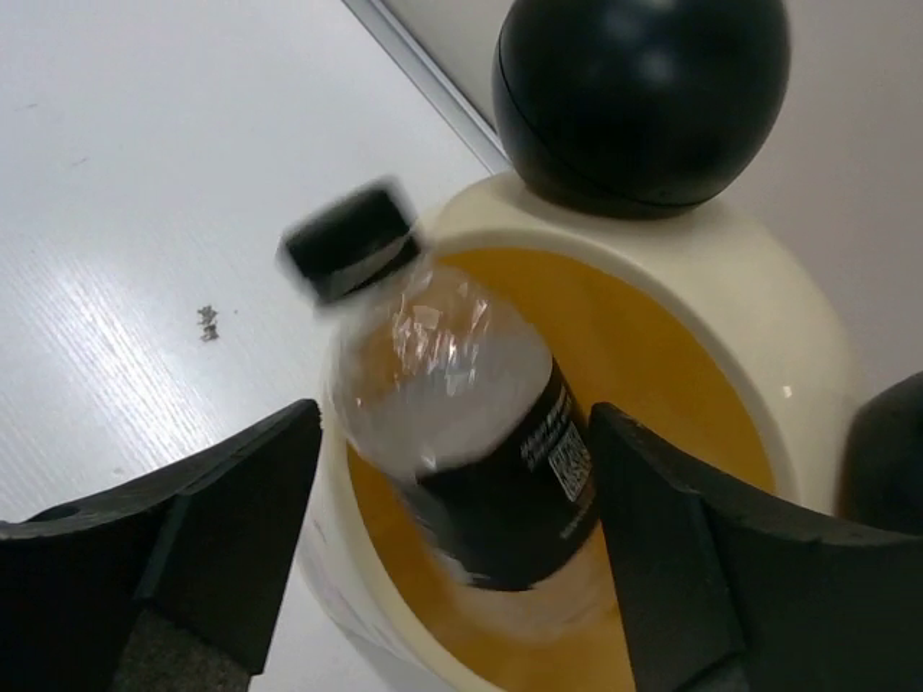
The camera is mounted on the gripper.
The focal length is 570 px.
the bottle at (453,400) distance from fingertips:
5 millimetres
